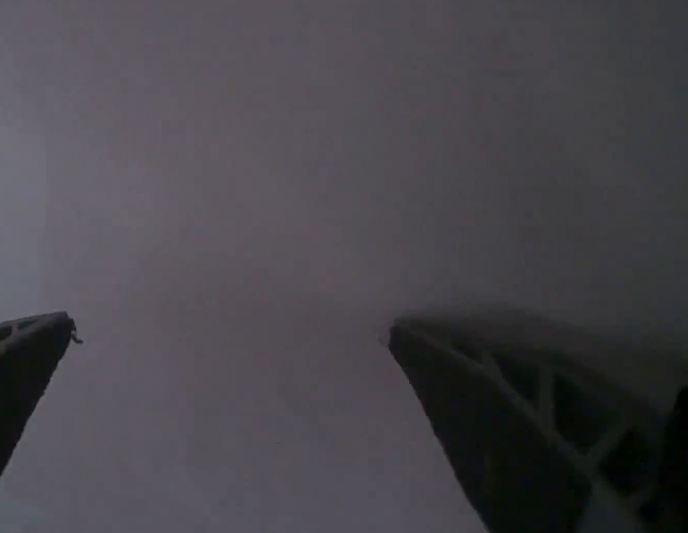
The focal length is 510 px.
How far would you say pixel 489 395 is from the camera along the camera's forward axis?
0.306 ft

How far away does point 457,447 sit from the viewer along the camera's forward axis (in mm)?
104

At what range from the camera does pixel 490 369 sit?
95 mm

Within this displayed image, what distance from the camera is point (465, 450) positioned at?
101 millimetres

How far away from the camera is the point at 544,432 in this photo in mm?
81

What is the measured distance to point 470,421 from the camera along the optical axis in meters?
0.100

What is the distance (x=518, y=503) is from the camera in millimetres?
87

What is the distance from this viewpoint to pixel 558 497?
0.077 metres

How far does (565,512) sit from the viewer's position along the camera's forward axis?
76 mm
